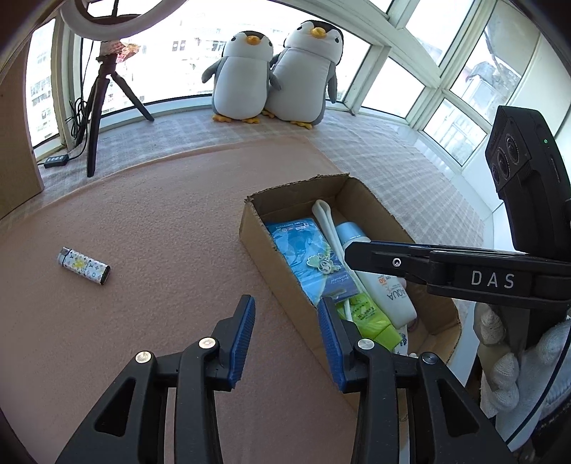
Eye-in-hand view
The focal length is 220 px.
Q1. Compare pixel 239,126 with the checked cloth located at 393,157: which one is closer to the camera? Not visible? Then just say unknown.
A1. pixel 239,126

